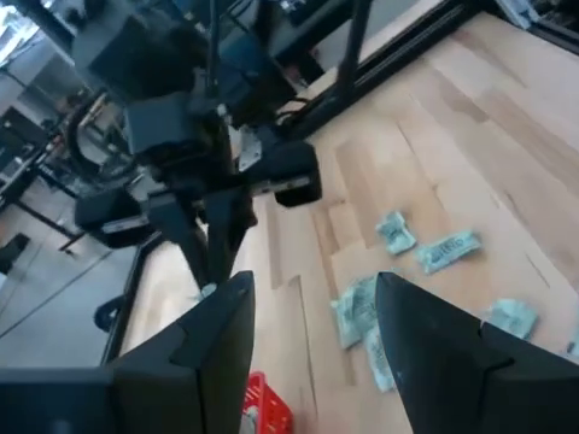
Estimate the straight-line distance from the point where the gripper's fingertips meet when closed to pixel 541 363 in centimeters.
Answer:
5.9

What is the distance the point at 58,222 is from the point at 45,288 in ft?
2.339

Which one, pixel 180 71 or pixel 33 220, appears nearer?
pixel 180 71

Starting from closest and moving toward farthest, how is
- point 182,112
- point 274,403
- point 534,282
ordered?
point 182,112
point 534,282
point 274,403

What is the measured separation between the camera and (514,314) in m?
0.279

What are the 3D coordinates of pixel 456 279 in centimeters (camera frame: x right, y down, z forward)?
(14.1, 5.3, 33.3)

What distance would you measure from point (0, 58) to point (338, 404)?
463.0 centimetres

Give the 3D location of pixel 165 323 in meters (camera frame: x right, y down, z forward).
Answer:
(-0.188, 0.162, 0.585)

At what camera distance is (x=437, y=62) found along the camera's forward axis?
0.553 metres

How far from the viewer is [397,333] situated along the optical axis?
0.091 m

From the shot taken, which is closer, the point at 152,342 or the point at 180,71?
the point at 152,342

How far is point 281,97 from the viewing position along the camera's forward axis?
705 mm

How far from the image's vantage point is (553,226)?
0.308m

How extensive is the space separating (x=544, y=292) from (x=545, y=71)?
0.260m

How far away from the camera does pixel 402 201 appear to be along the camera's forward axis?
16.92 inches

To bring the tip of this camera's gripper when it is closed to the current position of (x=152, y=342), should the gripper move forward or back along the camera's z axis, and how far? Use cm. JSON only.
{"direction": "back", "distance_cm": 4.4}

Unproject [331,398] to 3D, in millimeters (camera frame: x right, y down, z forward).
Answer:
(36, 158, 338)

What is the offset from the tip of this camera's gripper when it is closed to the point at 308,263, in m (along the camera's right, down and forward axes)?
(0.014, 0.035, 0.356)

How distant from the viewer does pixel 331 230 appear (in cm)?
47.6

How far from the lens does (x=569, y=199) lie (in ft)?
1.025

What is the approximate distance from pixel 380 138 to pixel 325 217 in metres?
0.134

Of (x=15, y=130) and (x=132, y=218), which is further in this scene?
(x=15, y=130)

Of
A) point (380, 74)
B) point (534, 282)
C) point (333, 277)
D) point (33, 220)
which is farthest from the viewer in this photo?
point (33, 220)

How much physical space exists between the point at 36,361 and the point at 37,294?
4.048 feet

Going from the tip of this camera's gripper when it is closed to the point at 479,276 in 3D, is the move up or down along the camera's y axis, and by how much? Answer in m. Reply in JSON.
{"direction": "down", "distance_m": 0.029}

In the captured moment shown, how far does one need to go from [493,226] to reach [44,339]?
3.824 m

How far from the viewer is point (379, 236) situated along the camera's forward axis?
0.419 meters
